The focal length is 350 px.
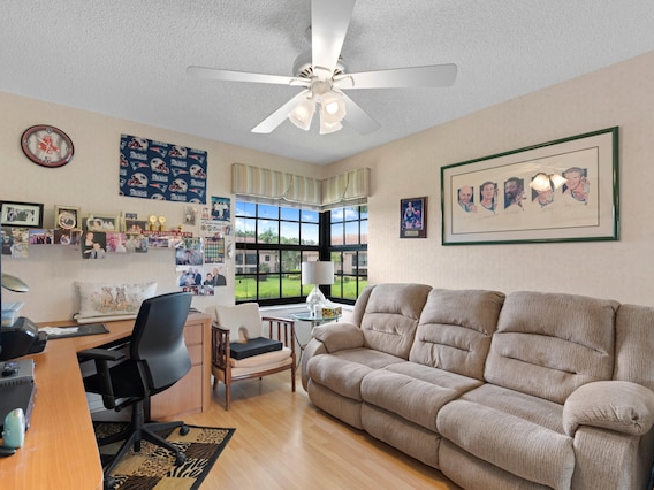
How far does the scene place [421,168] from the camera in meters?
3.45

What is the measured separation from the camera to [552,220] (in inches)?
101

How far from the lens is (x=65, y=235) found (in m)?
2.68

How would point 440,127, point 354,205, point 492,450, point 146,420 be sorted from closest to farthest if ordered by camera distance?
point 492,450 < point 146,420 < point 440,127 < point 354,205

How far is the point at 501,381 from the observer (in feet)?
7.60

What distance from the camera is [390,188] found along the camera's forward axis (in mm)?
3762

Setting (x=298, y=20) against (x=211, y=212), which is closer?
(x=298, y=20)

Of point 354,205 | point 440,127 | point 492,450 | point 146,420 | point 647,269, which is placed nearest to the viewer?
point 492,450

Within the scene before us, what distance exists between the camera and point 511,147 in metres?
2.81

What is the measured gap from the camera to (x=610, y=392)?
169 centimetres

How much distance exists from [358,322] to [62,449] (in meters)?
2.68

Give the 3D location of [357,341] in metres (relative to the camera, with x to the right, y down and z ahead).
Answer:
(0.27, 0.87, 3.18)

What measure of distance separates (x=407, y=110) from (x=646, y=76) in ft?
4.88

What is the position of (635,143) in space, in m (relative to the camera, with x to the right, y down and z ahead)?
(1.91, -0.63, 2.23)

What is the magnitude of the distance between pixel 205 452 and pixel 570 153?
319 centimetres

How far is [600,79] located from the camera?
236cm

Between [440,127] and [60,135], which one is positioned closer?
[60,135]

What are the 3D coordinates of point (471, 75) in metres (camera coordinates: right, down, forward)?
(0.98, -1.15, 2.39)

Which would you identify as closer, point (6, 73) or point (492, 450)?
point (492, 450)

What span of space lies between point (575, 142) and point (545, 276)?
962 mm

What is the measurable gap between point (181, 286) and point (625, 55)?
378 centimetres

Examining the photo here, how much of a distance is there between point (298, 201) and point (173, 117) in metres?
1.72

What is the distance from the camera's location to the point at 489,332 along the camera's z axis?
99.4 inches
